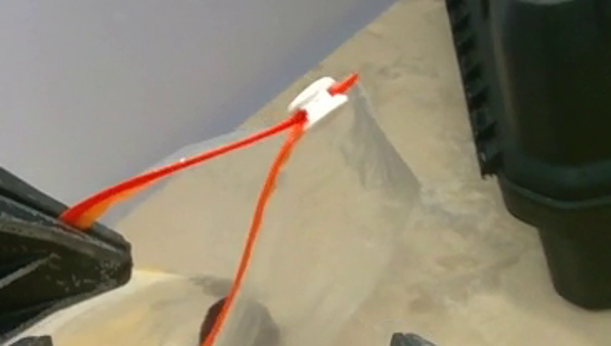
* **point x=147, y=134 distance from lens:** 0.664 m
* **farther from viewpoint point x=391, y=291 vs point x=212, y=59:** point x=212, y=59
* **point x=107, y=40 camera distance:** 0.606 m
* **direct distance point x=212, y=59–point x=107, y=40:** 0.109 m
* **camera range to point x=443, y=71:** 0.643 m
